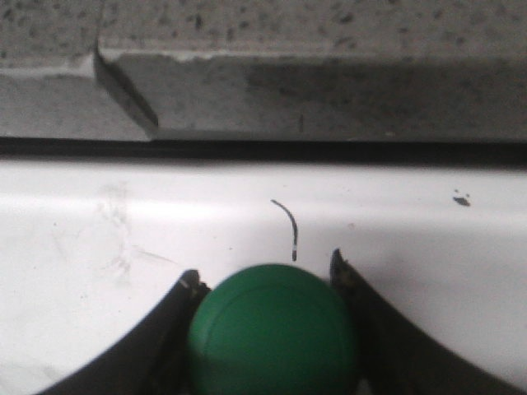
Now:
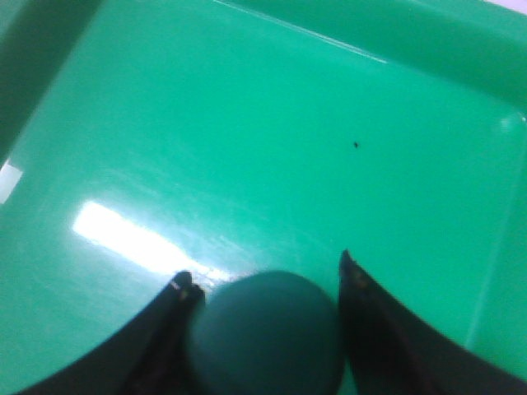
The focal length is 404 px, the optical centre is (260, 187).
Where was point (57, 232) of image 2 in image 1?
out of view
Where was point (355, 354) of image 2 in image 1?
on the gripper
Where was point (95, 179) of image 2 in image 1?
out of view
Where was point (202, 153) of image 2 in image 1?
out of view
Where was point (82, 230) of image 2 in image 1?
out of view
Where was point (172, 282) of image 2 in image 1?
on the gripper
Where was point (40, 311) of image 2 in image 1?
out of view
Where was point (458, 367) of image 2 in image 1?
on the gripper
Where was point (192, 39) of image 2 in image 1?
out of view
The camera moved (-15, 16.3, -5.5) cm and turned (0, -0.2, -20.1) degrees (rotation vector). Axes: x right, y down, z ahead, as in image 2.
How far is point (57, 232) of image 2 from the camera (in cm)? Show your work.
Match in image 1: out of view, so can't triangulate
Depth ≈ 18.0 cm
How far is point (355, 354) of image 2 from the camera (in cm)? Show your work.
Match in image 1: it moves with the camera, so can't triangulate
Depth ≈ 10.3 cm
